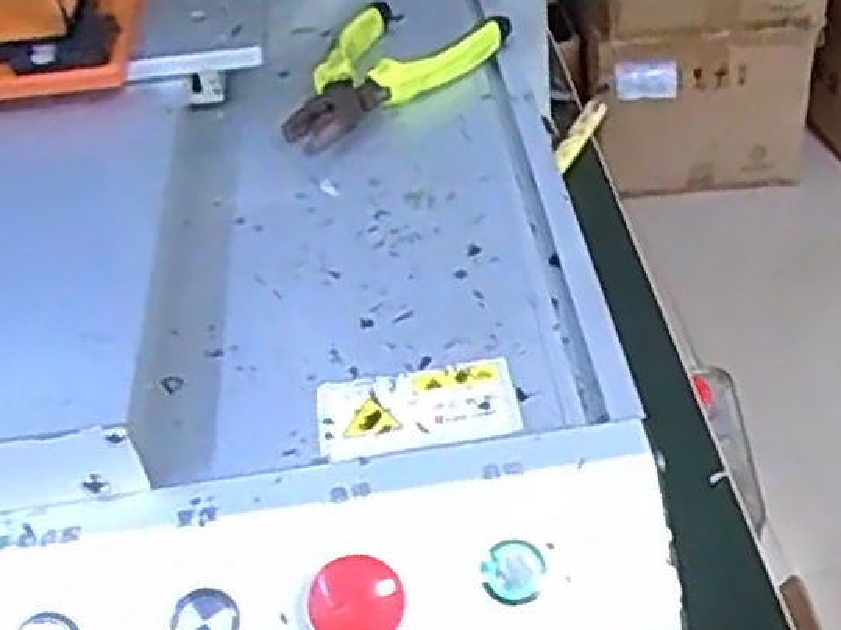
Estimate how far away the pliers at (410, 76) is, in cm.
57.0
